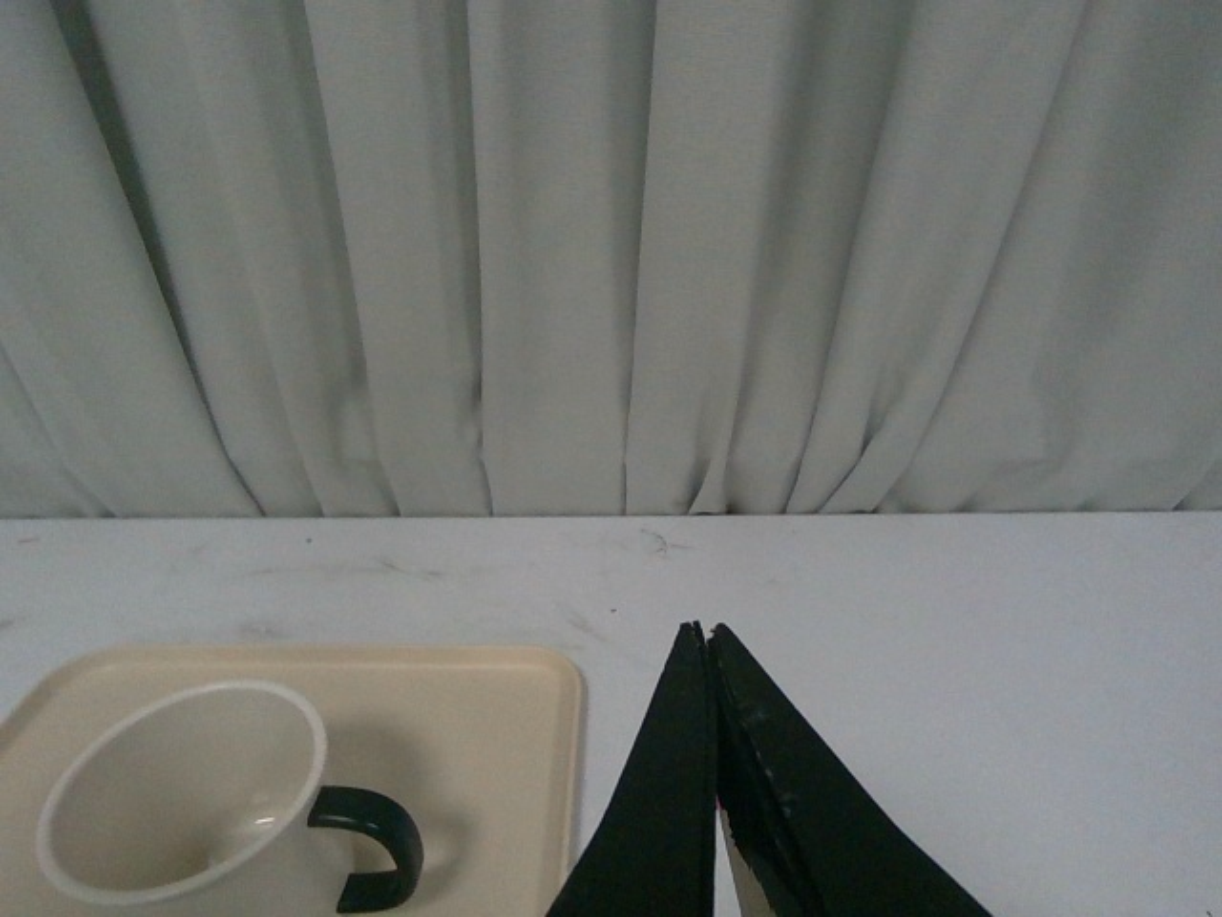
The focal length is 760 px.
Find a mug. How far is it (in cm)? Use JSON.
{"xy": [193, 810], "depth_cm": 33.7}
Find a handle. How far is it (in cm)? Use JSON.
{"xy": [367, 812], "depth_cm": 28.0}
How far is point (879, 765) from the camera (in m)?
0.389
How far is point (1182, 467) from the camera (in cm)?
54.2
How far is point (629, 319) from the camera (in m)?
0.474
